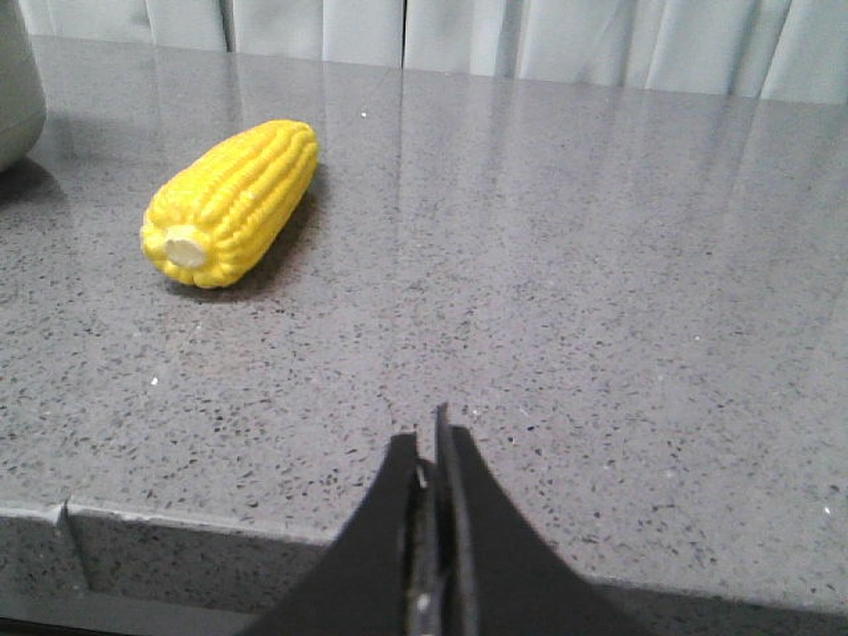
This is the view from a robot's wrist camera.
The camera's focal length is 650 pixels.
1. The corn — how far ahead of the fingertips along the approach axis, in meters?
0.166m.
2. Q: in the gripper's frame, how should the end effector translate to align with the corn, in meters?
Left by 0.088m / up by 0.009m.
